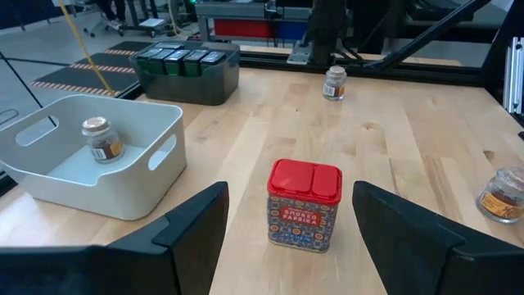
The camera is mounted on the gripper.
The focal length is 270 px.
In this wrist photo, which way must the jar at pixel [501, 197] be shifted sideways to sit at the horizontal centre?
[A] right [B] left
B
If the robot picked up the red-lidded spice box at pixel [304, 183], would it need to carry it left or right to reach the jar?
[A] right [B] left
A
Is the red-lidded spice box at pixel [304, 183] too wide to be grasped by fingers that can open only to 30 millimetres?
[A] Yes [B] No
A
